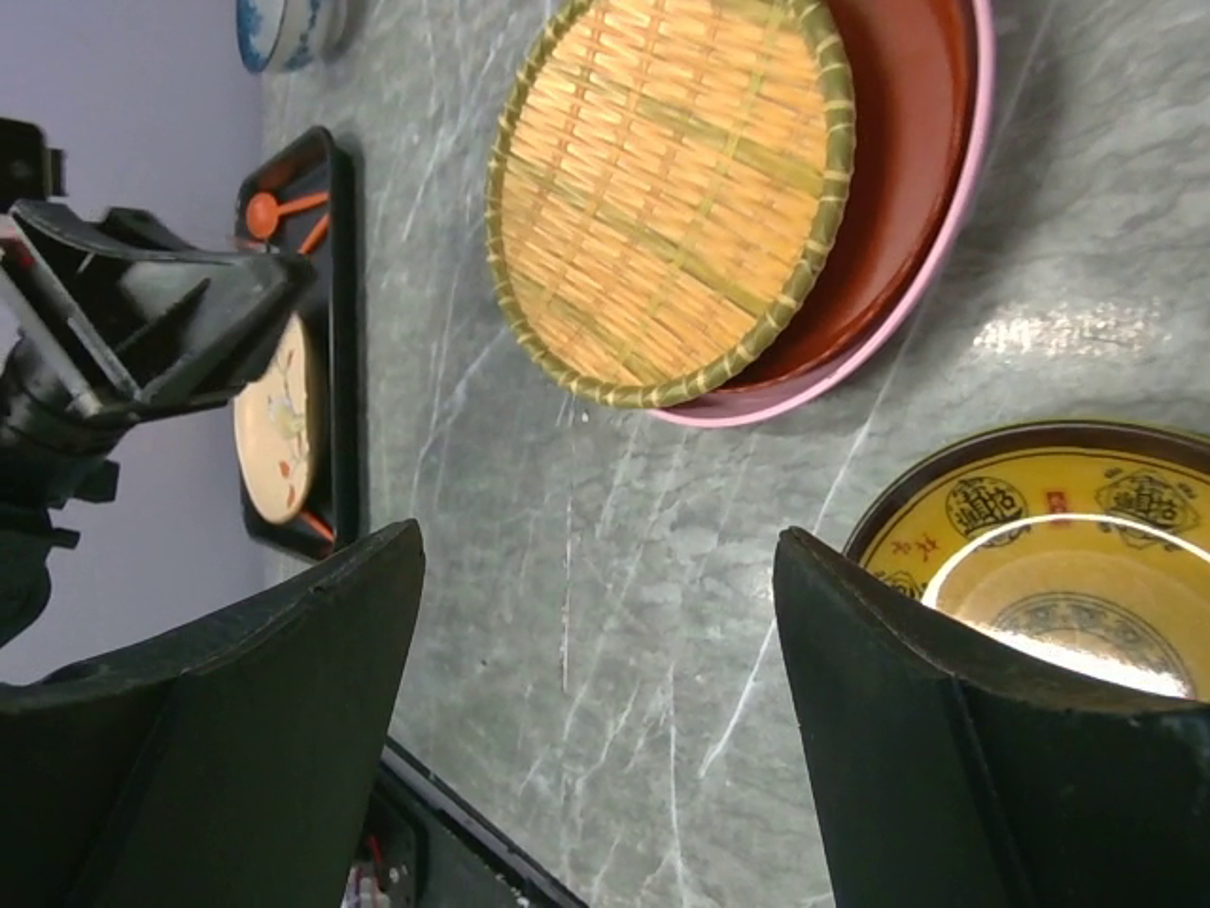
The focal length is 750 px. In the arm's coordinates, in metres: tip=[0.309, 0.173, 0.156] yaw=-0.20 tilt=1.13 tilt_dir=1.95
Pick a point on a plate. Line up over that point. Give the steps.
Plate: pixel (1055, 538)
Spot straight below the gripper: (909, 506)
Offset right in the picture ≈ 0.038 m
Offset up in the picture ≈ -0.008 m
Picture right, in the arm's axes = (cos(yaw), sin(yaw)) = (cos(-0.20), sin(-0.20)) = (0.980, -0.199)
Picture up, in the arm's axes = (-sin(yaw), cos(yaw)) = (0.199, 0.980)
Move = offset right × picture right + offset up × picture up = 0.038 × (0.980, -0.199) + (-0.008) × (0.199, 0.980) = (0.036, -0.015) m
New position = tip + move = (0.309, 0.173) + (0.036, -0.015) = (0.345, 0.158) m
Distance to move = √(0.036² + (-0.015)²) = 0.039 m
Lined up before moving (within 0.02 m)? 0.039 ≥ 0.02, so no
